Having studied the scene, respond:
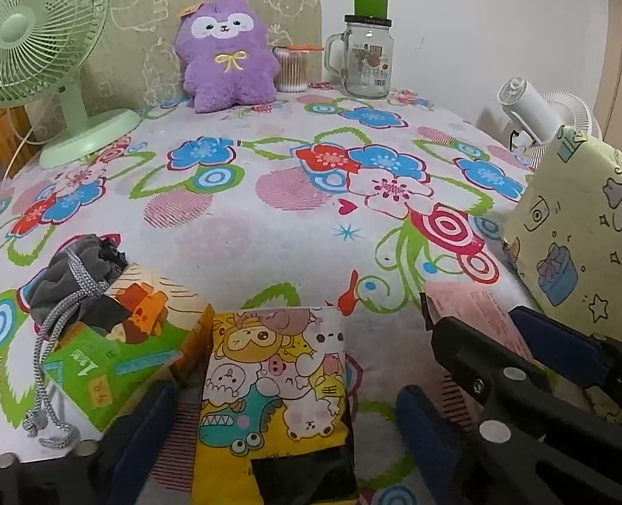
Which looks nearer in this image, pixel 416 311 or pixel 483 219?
pixel 416 311

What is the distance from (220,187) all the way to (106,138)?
10.11 inches

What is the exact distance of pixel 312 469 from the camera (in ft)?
0.254

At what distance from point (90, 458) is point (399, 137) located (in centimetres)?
37.1

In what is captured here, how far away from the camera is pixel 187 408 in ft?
0.366

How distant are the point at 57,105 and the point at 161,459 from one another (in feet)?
2.038

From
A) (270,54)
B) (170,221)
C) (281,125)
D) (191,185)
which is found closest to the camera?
(170,221)

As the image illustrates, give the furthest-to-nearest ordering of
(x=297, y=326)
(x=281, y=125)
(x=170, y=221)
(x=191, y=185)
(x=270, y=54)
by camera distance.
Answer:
(x=270, y=54) → (x=281, y=125) → (x=191, y=185) → (x=170, y=221) → (x=297, y=326)

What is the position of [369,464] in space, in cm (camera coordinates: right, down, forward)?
(2.4, 7.9, 9.9)

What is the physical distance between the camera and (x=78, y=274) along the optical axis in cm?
12.1

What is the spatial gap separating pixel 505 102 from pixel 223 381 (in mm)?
780

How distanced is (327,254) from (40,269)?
0.210 m

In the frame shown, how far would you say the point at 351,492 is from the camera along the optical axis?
7.2cm

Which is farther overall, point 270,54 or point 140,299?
point 270,54

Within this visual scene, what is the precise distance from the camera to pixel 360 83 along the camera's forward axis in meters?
0.450

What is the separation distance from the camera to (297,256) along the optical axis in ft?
0.593

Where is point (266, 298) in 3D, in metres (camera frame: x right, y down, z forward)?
(-0.022, 0.023, 0.157)

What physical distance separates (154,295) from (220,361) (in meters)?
0.048

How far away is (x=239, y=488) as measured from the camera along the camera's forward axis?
72 mm

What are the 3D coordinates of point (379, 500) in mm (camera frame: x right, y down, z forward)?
(28, 89, 88)

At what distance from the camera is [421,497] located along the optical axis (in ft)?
0.287

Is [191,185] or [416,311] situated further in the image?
[191,185]

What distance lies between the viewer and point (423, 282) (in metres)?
0.169
